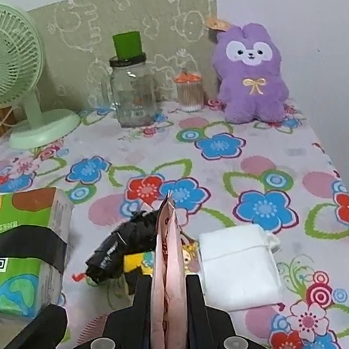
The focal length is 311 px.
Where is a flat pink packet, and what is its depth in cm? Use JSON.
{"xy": [168, 315], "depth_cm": 8.9}
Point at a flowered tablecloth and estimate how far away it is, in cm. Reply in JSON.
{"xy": [270, 209], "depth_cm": 37.2}
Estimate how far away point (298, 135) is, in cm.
51.2
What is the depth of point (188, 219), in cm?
37.8
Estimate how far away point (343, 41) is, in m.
0.555
